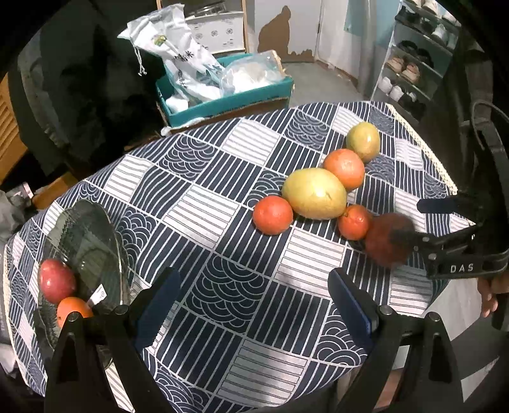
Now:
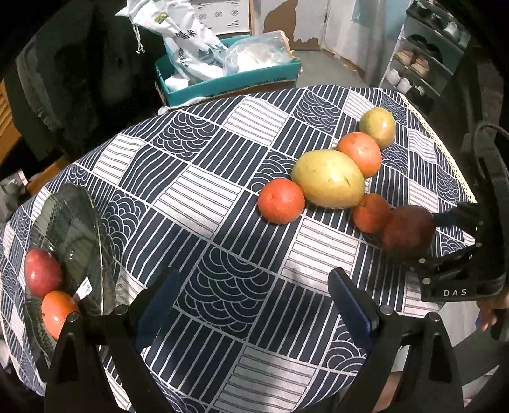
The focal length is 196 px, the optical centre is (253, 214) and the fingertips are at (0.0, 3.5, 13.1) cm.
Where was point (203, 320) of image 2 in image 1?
[207, 317]
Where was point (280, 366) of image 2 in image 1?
[275, 357]
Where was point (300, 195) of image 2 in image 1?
[289, 209]
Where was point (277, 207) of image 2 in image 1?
[269, 221]
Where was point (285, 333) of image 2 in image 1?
[279, 328]
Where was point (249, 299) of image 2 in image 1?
[247, 299]
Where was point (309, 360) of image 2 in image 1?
[301, 353]
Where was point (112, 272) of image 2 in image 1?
[127, 279]
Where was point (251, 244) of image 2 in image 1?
[248, 253]
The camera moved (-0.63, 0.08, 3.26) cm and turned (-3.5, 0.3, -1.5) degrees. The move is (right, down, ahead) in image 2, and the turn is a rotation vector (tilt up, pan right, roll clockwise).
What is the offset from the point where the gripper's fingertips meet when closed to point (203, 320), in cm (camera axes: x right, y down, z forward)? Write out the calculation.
In image 1: (207, 317)
Lens distortion: large, but it has little effect on this depth
Corrected for the turn = (207, 317) rotated by (3.5, -0.3, 1.5) degrees = (205, 301)
Shift in y = 301 − 320 = -19 px
Pixels from centre = 301 − 214 = 87 px
Depth = (focal length × move down − pixels from centre × move ahead) / shift = (196 × 0.08 − 87 × 3.26) / (-19) = (15.68 − 283.62) / (-19) = -267.94 / (-19) = 14.1 cm
Right of the camera ≈ -4.1 cm
Down from the camera ≈ 8.8 cm
Offset = (right, down, depth) − fingertips = (-4.1, 8.8, 14.1) − (0.0, 3.5, 13.1) = (-4.1, 5.3, 1.0) cm
Between the fingers? no
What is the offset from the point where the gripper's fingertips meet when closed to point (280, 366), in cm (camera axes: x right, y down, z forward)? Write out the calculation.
In image 1: (275, 357)
Lens distortion: too large to triangulate
Estimated depth ≈ 13.5 cm
Right of the camera ≈ 2.5 cm
Down from the camera ≈ 13.6 cm
Offset = (right, down, depth) − fingertips = (2.5, 13.6, 13.5) − (0.0, 3.5, 13.1) = (2.5, 10.1, 0.4) cm
Between the fingers? no
